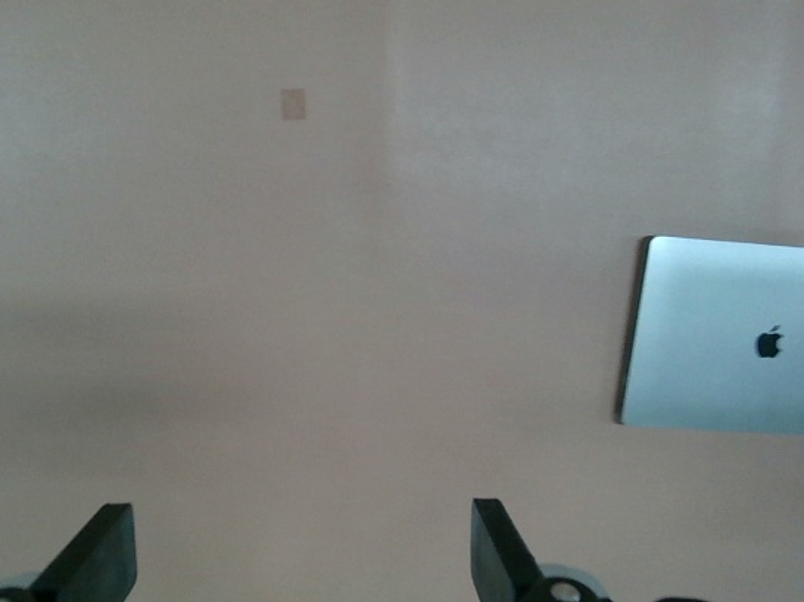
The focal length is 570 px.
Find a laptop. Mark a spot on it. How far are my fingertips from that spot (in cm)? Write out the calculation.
Where the fingertips would meet: at (306, 511), depth ≈ 16.4 cm
Laptop: at (717, 337), depth ≈ 61.7 cm
Forward = object depth - fingertip depth = 61.7 - 16.4 = 45.3 cm
Right of the fingertips ≈ 42.1 cm
Down from the fingertips ≈ -1.7 cm
Total distance = sqrt(forward^2 + right^2 + down^2) = sqrt(45.3^2 + 42.1^2 + (-1.7)^2) = 61.9 cm
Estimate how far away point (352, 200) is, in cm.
57.5
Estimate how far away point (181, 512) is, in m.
0.612
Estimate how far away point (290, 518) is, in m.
0.621
